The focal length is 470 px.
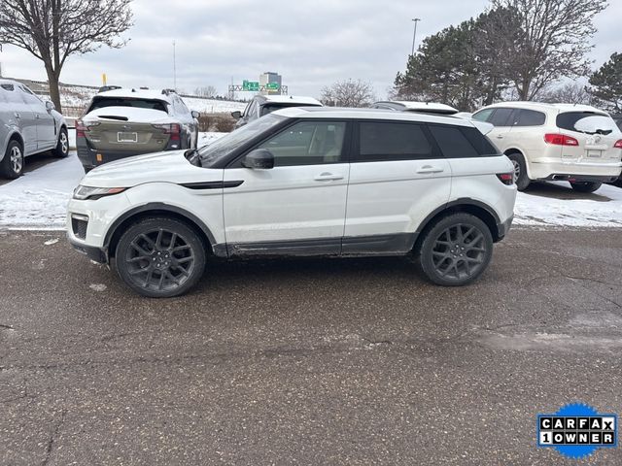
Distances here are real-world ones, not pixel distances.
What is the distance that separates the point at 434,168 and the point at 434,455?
2749 millimetres

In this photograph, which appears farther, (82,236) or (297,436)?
(82,236)

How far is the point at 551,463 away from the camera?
7.94ft

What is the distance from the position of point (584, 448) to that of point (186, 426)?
2.16 m

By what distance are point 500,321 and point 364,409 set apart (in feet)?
5.88

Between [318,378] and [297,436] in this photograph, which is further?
[318,378]

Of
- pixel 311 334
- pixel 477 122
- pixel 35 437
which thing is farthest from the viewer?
pixel 477 122

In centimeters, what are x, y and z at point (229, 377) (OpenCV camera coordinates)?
(-52, 93, 304)

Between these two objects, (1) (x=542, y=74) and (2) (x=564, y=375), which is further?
(1) (x=542, y=74)

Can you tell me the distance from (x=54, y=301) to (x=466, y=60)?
32950 millimetres

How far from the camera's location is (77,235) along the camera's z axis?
13.4 feet

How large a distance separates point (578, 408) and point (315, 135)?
2890mm

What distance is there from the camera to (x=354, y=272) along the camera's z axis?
16.4 ft

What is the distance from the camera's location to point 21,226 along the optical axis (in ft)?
20.3

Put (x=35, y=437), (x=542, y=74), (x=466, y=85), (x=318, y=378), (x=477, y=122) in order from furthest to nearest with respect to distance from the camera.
(x=466, y=85), (x=542, y=74), (x=477, y=122), (x=318, y=378), (x=35, y=437)

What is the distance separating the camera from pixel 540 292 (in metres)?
4.67

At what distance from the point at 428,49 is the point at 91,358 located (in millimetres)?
35914

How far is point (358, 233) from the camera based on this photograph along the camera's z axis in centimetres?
439

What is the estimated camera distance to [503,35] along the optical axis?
711 inches

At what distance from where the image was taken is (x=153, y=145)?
25.1 ft

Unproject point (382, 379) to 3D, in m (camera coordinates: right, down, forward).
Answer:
(0.47, 0.95, 3.08)

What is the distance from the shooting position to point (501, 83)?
25.3 metres

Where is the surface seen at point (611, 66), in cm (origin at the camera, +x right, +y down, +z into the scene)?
(2104, -1166, 3300)
